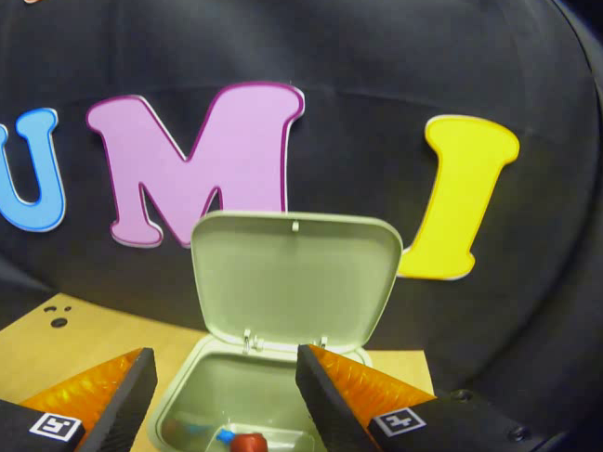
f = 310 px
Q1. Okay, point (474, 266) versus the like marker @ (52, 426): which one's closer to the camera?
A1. The like marker @ (52, 426).

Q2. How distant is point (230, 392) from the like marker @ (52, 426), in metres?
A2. 0.416 metres.

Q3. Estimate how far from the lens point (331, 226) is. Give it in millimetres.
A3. 246 millimetres.

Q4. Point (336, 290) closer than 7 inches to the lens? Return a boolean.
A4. False

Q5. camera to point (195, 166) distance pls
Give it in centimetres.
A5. 42.7 centimetres.

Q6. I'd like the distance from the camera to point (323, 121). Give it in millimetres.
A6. 387 millimetres.

